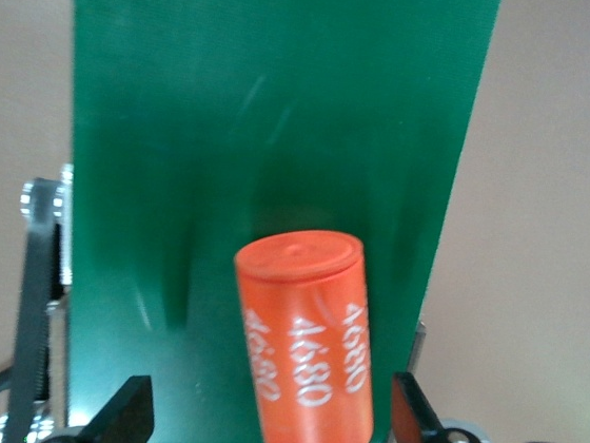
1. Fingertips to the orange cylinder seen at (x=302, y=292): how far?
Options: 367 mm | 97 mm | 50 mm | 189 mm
50 mm
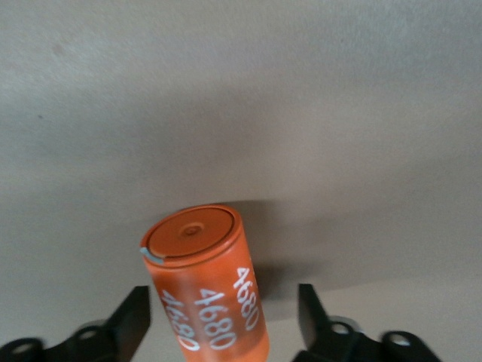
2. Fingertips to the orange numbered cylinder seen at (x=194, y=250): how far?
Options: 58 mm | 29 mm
58 mm
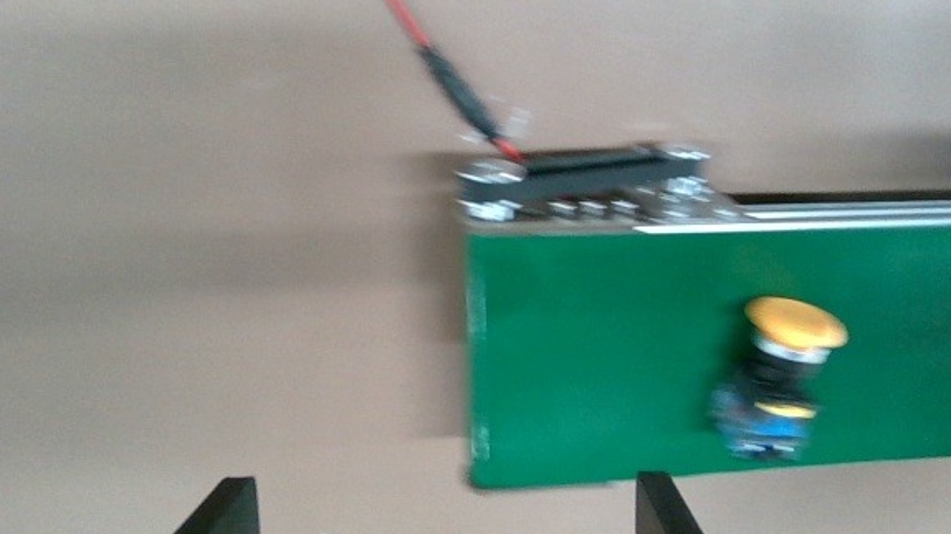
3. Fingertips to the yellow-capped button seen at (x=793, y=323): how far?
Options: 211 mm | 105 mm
211 mm
